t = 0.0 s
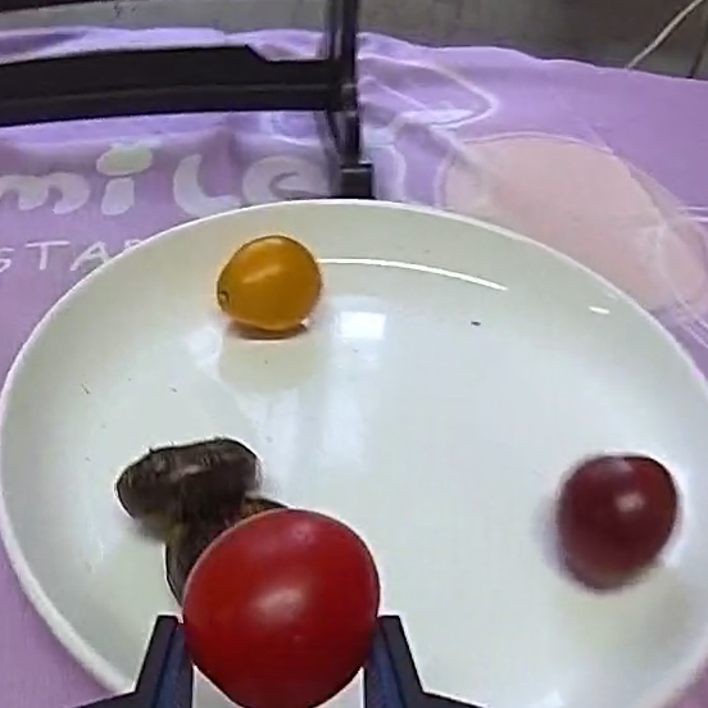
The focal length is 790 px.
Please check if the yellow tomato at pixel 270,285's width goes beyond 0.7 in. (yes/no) Yes
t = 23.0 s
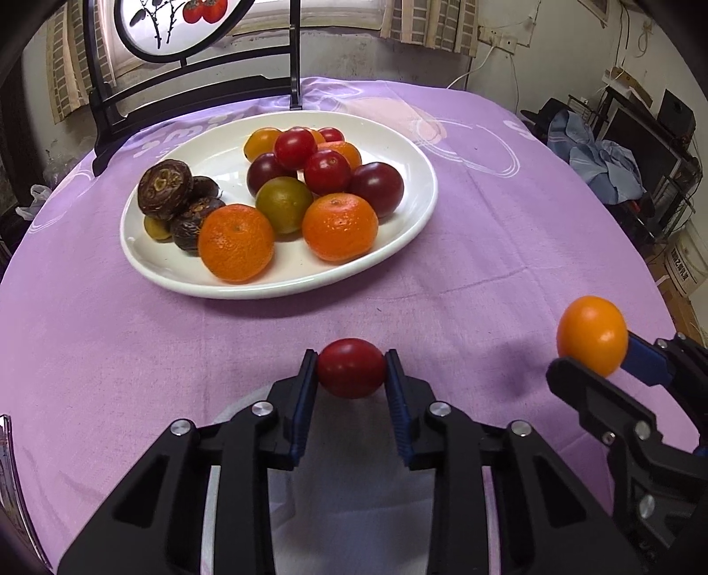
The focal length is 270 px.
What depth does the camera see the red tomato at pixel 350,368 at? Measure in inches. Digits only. 4.1
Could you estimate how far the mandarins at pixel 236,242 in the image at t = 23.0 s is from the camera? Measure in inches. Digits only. 5.1
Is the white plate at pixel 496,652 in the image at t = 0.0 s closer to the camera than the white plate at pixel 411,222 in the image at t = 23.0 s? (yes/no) No
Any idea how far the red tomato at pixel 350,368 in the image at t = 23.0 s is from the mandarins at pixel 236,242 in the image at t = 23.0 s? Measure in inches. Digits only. 3.3
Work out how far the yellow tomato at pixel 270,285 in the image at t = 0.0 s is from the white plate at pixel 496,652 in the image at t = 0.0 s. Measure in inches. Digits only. 6.3
